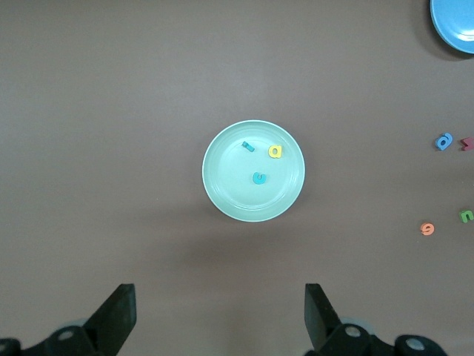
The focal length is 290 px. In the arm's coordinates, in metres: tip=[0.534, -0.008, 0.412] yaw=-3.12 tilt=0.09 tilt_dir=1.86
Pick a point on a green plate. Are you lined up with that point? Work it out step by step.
Green plate: at (238, 196)
Where the gripper would land: (228, 176)
Gap right in the picture ≈ 0.017 m
Gap up in the picture ≈ -0.040 m
Picture right, in the arm's axes = (cos(yaw), sin(yaw)) = (cos(-3.12), sin(-3.12)) = (-1.000, -0.022)
Picture up, in the arm's axes = (-sin(yaw), cos(yaw)) = (0.022, -1.000)
Move = gap right × picture right + gap up × picture up = 0.017 × (-1.000, -0.022) + (-0.040) × (0.022, -1.000) = (-0.018, 0.040) m
Goal = tip + move = (0.534, -0.008) + (-0.018, 0.040) = (0.516, 0.032) m
Distance to move = √((-0.018)² + 0.040²) = 0.044 m
Lined up (within 0.02 m)? 0.044 ≥ 0.02, so no
